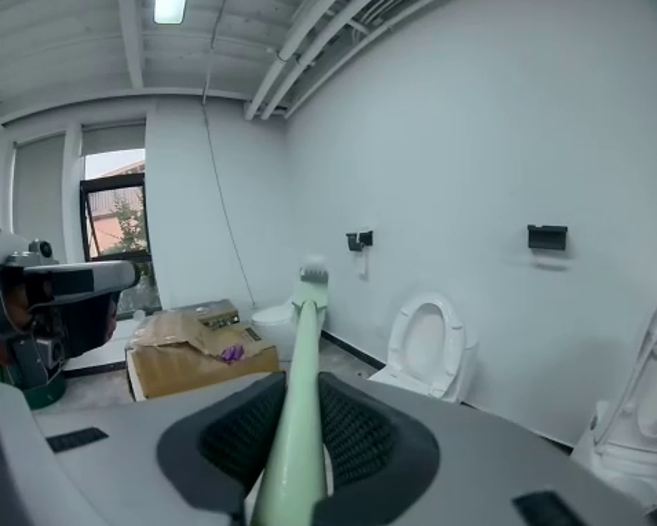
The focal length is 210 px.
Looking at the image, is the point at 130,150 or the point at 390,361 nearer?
the point at 390,361

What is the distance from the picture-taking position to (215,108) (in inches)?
71.84

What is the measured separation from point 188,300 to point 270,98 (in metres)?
2.271

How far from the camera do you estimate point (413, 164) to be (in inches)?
46.40

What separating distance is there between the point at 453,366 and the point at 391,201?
40.44 inches

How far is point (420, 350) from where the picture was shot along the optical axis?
92.5 cm

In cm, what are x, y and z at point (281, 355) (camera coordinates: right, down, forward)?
(-41.3, 84.3, 174.2)

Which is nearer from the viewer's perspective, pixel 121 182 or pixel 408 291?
pixel 408 291

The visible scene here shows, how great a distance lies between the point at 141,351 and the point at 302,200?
6.447ft

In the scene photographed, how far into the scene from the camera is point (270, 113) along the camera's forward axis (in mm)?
1956

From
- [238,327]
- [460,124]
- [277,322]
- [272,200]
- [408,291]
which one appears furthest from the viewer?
[272,200]

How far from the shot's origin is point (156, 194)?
1551 millimetres

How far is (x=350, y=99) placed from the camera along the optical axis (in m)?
1.461

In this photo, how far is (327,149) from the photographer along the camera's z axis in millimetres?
1784

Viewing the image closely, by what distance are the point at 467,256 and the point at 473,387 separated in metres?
0.753

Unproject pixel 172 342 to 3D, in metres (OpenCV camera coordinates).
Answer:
(-0.765, 0.392, 0.822)

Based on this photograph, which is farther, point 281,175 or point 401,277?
point 281,175

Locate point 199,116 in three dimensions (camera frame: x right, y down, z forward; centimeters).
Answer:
(-134.3, -161.2, 173.0)

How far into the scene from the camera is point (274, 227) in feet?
7.572

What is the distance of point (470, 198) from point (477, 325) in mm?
660

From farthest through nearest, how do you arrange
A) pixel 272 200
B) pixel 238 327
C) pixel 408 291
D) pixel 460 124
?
1. pixel 272 200
2. pixel 238 327
3. pixel 408 291
4. pixel 460 124

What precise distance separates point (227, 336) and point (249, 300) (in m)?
0.882

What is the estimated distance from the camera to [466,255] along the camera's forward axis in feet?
3.327
